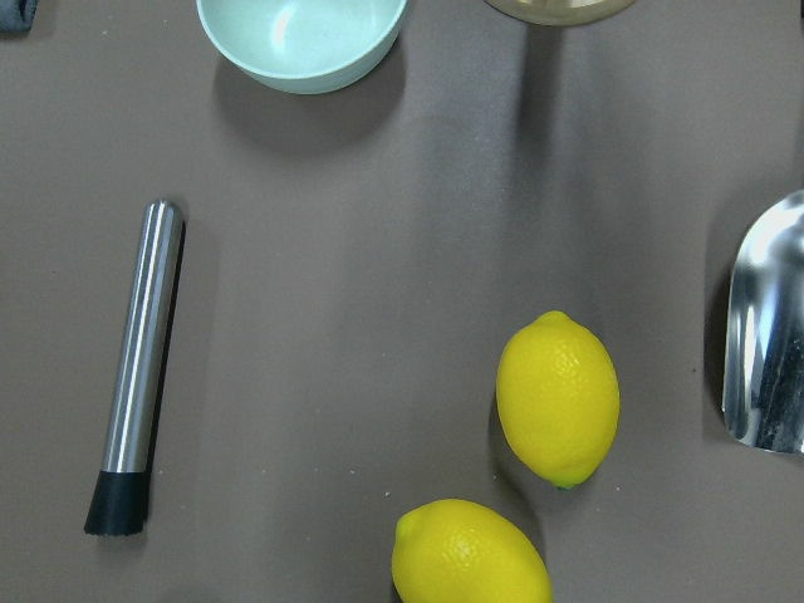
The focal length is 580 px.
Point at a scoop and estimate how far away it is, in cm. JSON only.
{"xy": [763, 376], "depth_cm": 33.1}
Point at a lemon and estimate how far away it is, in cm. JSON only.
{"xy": [459, 553], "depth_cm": 28.1}
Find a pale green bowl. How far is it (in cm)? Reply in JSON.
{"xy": [303, 47], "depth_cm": 40.5}
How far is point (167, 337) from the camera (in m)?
0.380
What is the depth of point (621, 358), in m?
0.351
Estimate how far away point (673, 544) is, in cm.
32.9
